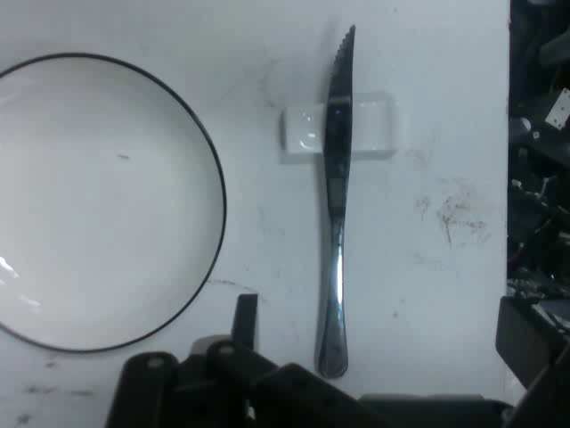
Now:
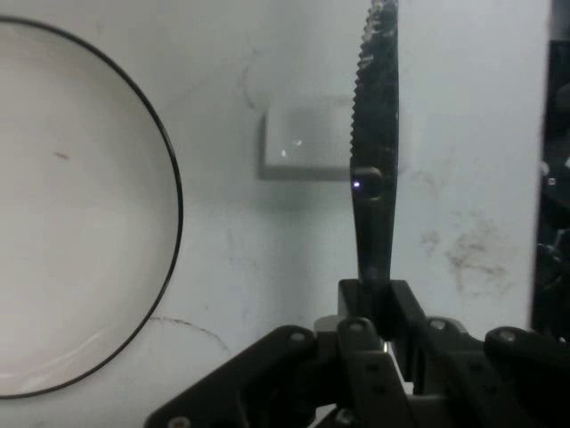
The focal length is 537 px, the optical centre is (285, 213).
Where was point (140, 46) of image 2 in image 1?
[178, 63]
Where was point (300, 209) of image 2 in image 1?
[317, 186]
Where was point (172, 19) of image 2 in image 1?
[202, 39]
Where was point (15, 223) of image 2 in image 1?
[91, 213]
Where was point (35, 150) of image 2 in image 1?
[101, 153]
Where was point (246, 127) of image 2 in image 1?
[268, 123]
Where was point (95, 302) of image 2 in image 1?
[160, 271]
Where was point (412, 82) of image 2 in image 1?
[401, 76]
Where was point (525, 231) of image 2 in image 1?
[499, 191]
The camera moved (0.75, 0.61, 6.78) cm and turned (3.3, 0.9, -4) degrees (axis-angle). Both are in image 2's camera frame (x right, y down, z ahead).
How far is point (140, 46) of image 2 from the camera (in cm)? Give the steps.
Match in image 1: (178, 63)
Lens distortion: small
Corrected for the turn = (178, 63) rotated by (-3.3, -0.9, 4) degrees = (180, 88)
Parallax in y = 88 - 46 = 42 px
Pixels from centre = 88 - 213 = -125 px
Depth = (focal length × move down - pixels from centre × move ahead) / parallax = (537 × 0.61 - (-125) × 6.78) / 42 = (327.57 - (-847.5)) / 42 = 1175.07 / 42 = 28.0 cm
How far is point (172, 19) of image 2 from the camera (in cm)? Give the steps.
Match in image 1: (202, 39)
Lens distortion: small
Corrected for the turn = (202, 39) rotated by (-3.3, -0.9, 4) degrees = (206, 67)
Parallax in y = 67 - 19 = 48 px
Pixels from centre = 67 - 213 = -146 px
Depth = (focal length × move down - pixels from centre × move ahead) / parallax = (537 × 0.61 - (-146) × 6.78) / 48 = (327.57 - (-989.88)) / 48 = 1317.45 / 48 = 27.4 cm
